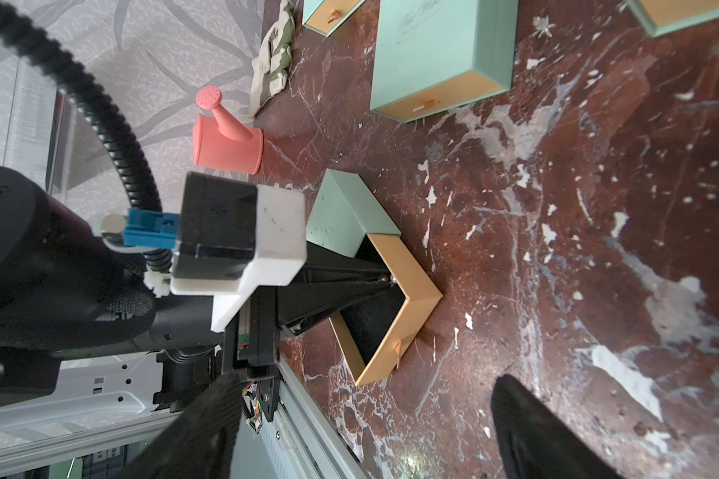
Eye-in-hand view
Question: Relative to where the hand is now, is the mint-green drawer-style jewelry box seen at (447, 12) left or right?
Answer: right

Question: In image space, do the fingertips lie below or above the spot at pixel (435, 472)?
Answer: above

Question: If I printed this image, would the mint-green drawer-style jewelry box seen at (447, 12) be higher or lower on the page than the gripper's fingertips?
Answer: higher

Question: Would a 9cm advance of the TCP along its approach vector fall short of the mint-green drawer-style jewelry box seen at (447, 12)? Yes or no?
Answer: yes

